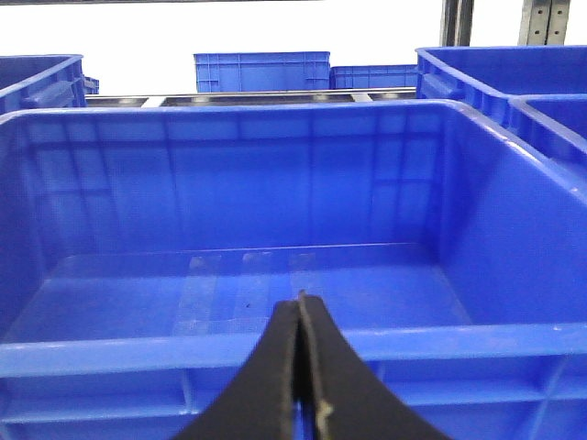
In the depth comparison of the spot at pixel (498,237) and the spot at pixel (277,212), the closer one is the spot at pixel (498,237).
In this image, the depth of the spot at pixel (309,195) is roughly 0.451 metres.
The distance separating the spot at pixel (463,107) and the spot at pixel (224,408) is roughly 0.387 metres.
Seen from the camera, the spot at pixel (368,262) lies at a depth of 0.452 metres.
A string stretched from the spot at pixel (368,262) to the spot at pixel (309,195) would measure 0.090 metres.
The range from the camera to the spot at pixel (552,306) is 0.270 metres.
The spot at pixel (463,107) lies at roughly 0.401 metres from the camera.
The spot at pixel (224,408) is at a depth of 0.070 metres.
